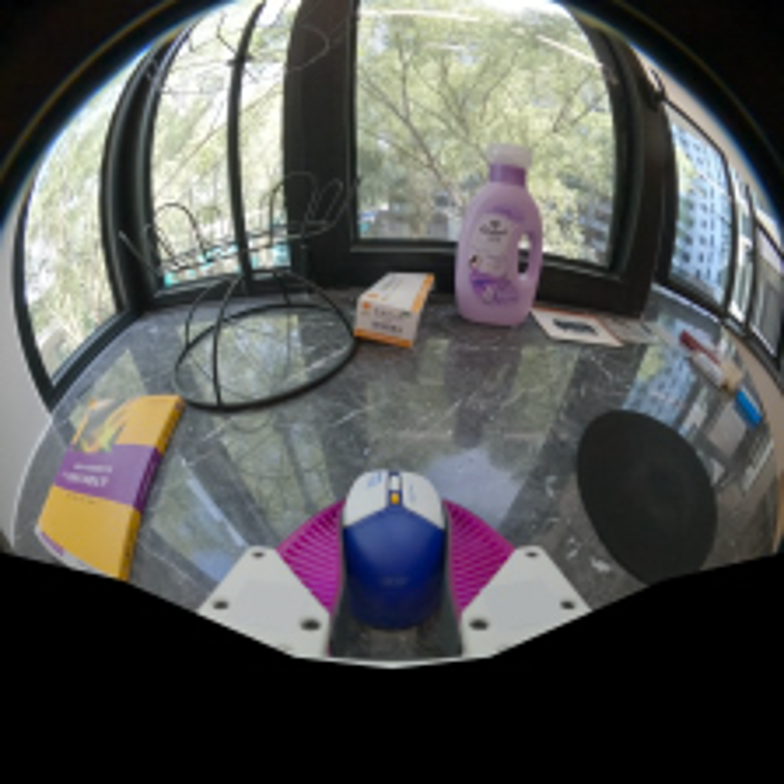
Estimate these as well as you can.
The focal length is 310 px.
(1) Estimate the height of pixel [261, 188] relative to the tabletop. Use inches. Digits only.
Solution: 8.4
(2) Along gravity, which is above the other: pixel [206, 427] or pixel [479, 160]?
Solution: pixel [479, 160]
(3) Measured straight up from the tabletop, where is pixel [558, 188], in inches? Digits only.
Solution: 9.3
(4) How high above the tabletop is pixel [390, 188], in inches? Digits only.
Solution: 7.4
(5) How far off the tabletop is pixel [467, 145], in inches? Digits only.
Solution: 11.2
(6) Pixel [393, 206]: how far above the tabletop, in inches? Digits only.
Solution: 6.1
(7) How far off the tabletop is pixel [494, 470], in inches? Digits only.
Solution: 0.0
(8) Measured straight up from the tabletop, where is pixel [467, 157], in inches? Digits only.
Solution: 10.2
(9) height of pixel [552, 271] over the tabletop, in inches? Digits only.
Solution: 2.8
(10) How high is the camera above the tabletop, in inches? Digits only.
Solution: 7.5
